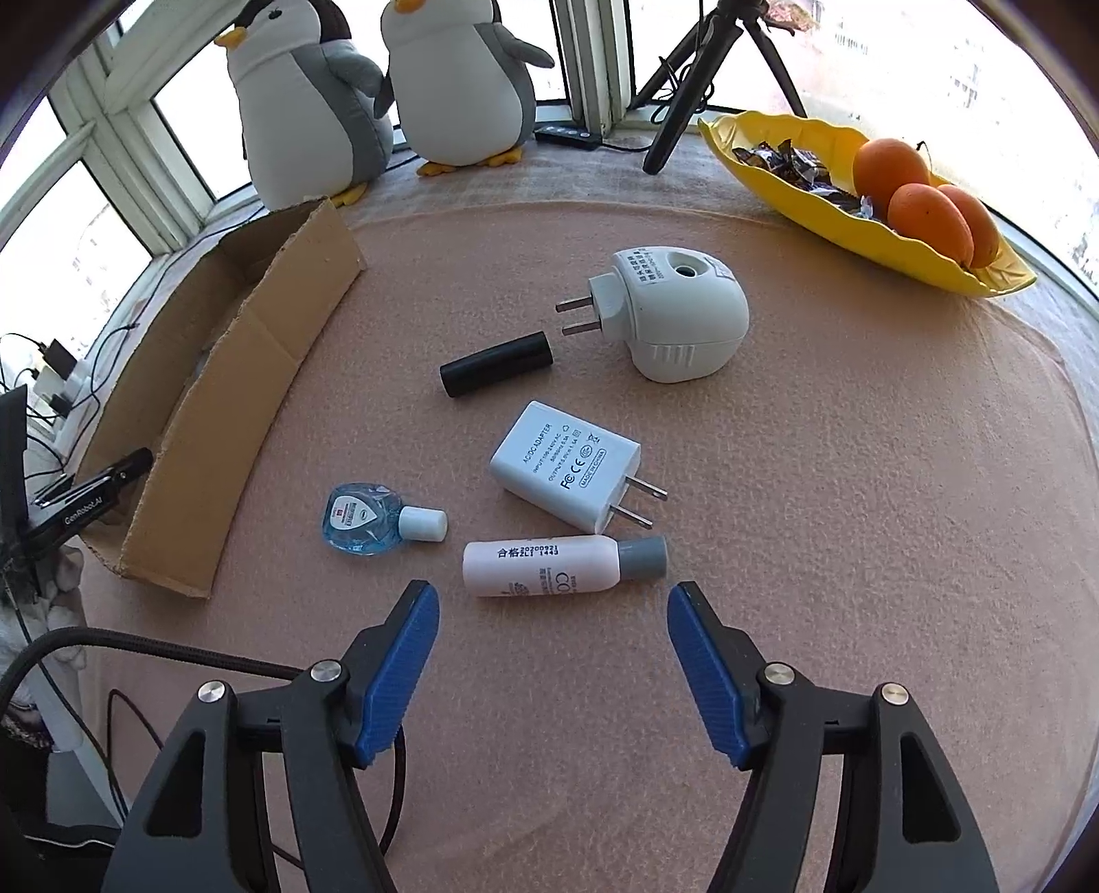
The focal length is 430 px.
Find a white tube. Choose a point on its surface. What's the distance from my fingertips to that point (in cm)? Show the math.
Where the fingertips would meet: at (555, 594), depth: about 12.9 cm
White tube: at (543, 567), depth: about 14.2 cm
Forward = object depth - fingertip depth = 14.2 - 12.9 = 1.3 cm
Right of the fingertips: about -0.4 cm
Down from the fingertips: about -0.6 cm
Distance = sqrt(forward^2 + right^2 + down^2) = sqrt(1.3^2 + (-0.4)^2 + (-0.6)^2) = 1.5 cm
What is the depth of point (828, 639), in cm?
13.1
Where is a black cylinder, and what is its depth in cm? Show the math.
Location: (495, 361)
Edges: (442, 383), (550, 347)
Apparent size = sqrt((550 - 442)^2 + (383 - 347)^2) = 114 px
Actual size: about 5.2 cm
Distance = focal length * actual size / apparent size = 430 * 5.2 / 114 = 19.6 cm
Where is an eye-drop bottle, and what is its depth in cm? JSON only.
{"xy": [365, 526], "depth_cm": 16.1}
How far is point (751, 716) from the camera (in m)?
0.065
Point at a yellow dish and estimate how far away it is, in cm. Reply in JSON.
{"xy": [819, 206], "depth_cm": 16.7}
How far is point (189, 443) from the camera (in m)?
0.151
